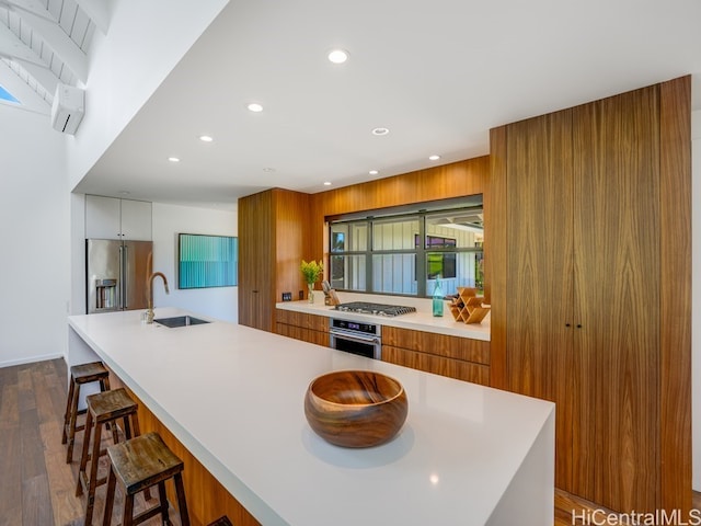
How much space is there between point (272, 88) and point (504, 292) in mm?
1880

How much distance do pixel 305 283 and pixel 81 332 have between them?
2.34 meters

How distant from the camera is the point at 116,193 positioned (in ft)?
14.3

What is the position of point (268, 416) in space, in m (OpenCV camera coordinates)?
(-0.27, 0.52, 1.11)

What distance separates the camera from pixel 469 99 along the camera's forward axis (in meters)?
1.87

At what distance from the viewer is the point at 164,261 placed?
5277 millimetres

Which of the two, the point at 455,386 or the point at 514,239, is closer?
the point at 455,386

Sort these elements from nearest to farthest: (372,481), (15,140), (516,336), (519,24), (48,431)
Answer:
(372,481), (519,24), (516,336), (48,431), (15,140)

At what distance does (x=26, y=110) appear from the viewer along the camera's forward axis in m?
4.48

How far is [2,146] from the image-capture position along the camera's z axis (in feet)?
14.2

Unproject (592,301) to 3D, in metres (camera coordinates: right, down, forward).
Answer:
(1.38, 0.22, 1.90)

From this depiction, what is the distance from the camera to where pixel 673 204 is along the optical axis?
5.46 ft

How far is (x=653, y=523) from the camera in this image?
1.70 metres

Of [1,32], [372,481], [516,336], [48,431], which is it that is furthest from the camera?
[1,32]

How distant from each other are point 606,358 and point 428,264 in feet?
5.85

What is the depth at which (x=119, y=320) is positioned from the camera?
2.91 metres

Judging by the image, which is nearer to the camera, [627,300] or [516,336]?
[627,300]

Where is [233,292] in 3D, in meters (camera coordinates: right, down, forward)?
(-2.21, 0.55, 6.29)

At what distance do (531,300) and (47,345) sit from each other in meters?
6.12

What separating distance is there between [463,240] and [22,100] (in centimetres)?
598

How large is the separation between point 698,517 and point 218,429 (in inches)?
98.6

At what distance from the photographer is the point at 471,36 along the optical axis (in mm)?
1332

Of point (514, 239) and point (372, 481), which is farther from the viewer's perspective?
point (514, 239)
